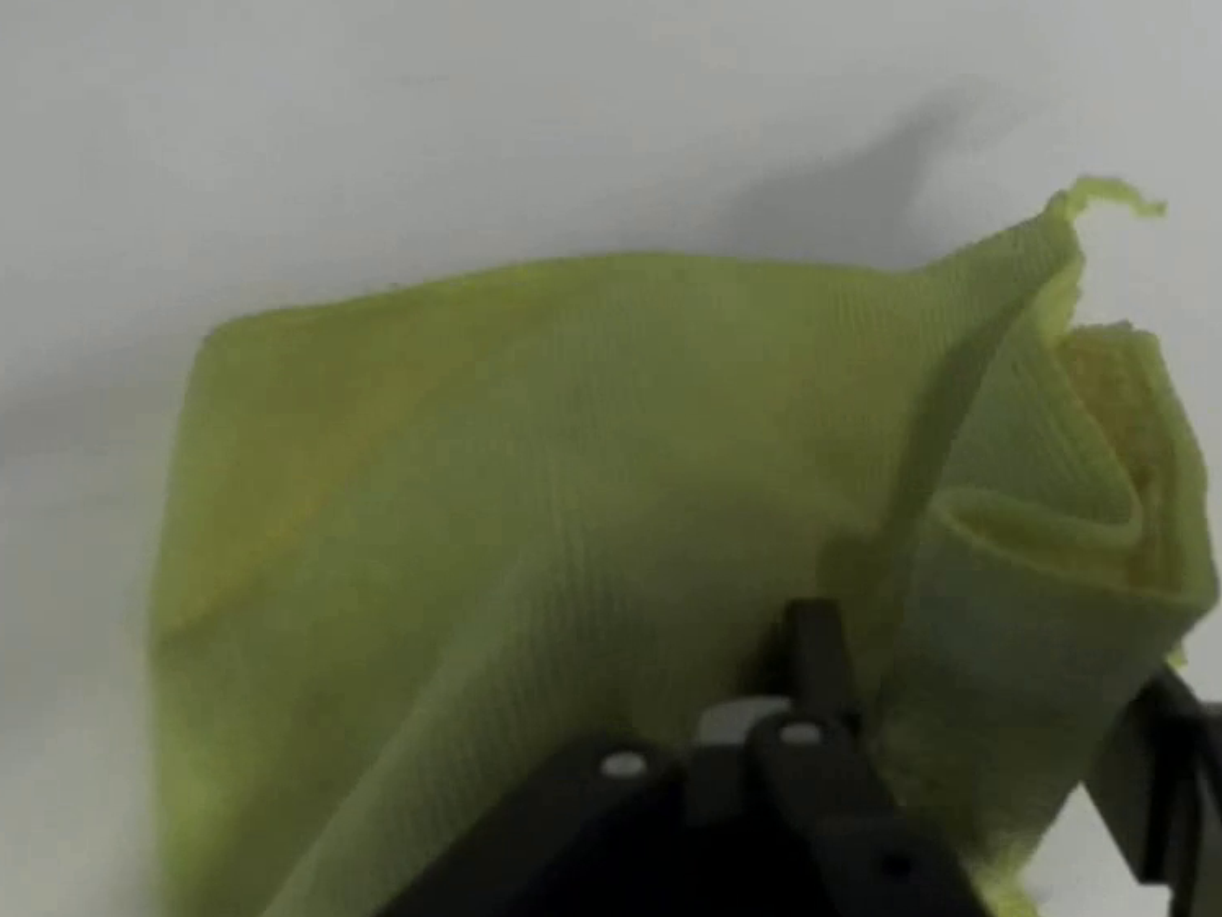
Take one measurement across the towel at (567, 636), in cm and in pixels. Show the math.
True span ≈ 15.7 cm
Opposite edges: (156, 711), (1204, 522)
Span in the image = √((1204 - 156)² + (711 - 522)²) = 1065 px
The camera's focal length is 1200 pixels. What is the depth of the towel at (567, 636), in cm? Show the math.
Depth = focal length × true span / span in the image = 1200 × 15.7 / 1065 = 17.7 cm
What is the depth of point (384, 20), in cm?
19.3
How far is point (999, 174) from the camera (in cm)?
23.8
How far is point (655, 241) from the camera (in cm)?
21.4
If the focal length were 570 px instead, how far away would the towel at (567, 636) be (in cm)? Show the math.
Depth = focal length × true span / span in the image = 570 × 15.7 / 1065 = 8.4 cm
